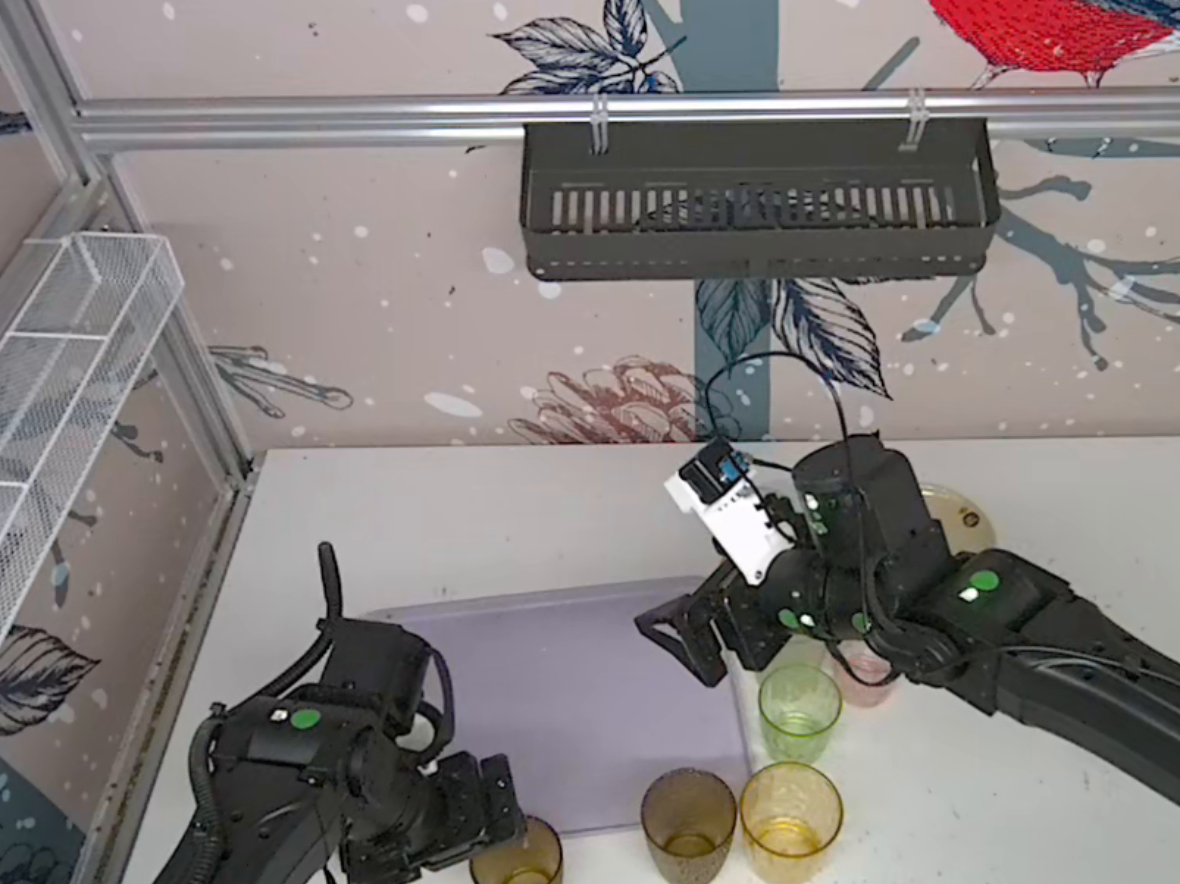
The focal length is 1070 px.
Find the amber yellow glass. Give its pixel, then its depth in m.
(789, 814), 0.929 m
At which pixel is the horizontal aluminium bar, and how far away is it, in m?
(523, 118), 0.926 m
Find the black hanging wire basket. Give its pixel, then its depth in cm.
(754, 206), 105.9 cm
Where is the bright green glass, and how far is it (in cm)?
(797, 708), 98.9 cm
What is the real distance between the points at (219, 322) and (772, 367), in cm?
59.3
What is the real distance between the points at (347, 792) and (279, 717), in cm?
5.7
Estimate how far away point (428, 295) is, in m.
1.117
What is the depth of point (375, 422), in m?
1.231
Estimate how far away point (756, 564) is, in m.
0.705
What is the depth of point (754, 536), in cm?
69.5
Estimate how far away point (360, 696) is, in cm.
64.9
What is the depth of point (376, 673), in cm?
65.5
